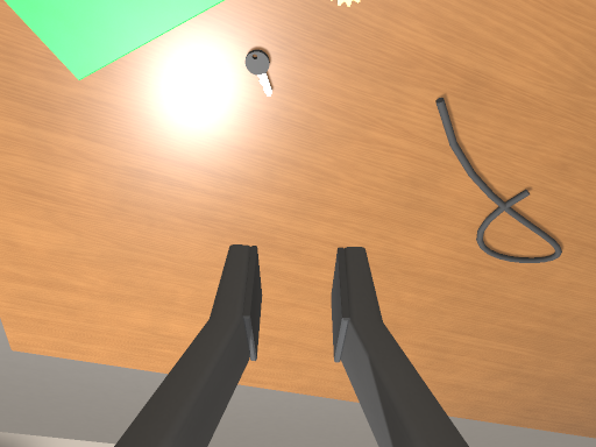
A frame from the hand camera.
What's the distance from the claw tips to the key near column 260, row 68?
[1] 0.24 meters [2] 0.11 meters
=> [1]
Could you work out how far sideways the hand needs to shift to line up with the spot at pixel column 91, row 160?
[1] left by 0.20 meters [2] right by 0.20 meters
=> [1]
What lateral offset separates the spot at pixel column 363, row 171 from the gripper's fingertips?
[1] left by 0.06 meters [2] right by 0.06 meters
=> [2]
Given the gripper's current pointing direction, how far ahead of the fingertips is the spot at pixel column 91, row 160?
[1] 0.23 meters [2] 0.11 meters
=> [1]
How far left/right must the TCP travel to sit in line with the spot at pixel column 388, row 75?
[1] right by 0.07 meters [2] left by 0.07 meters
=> [1]
